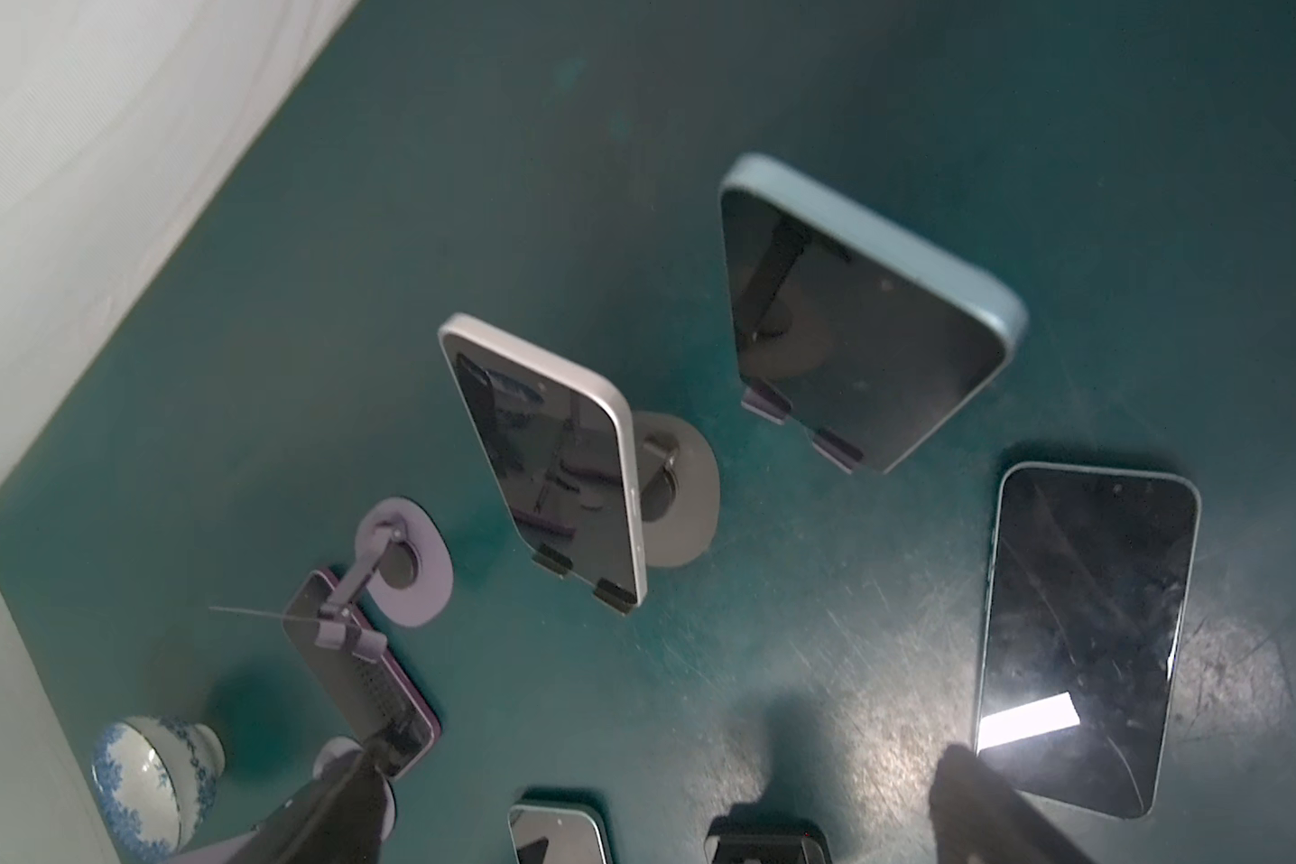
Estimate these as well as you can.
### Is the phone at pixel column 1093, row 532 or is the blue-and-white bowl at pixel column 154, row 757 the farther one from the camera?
I think the blue-and-white bowl.

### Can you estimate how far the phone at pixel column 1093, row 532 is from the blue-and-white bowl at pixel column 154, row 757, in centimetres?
It comes to 68.3 centimetres.

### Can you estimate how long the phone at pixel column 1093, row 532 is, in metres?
Best guess, 0.147 metres.

